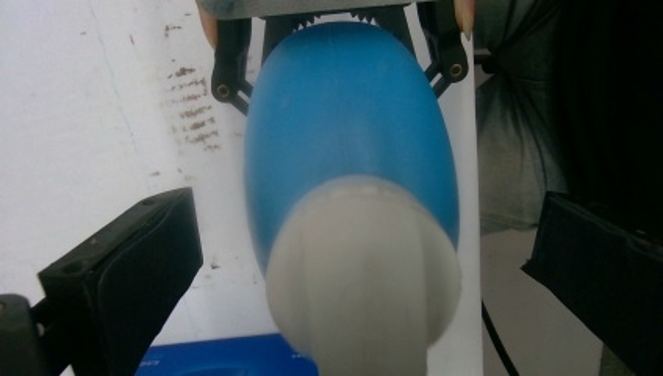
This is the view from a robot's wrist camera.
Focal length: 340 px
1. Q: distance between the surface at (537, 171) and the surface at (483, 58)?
6.8 inches or so.
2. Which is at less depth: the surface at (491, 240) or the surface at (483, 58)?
The surface at (483, 58) is closest.
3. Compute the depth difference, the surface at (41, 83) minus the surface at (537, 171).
Approximately -5.0 inches.
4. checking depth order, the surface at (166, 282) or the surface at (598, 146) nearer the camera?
The closer one is the surface at (166, 282).
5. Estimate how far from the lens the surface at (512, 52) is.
The surface at (512, 52) sits about 16.3 inches away.
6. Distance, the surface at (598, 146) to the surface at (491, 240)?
Somewhere around 27.5 inches.
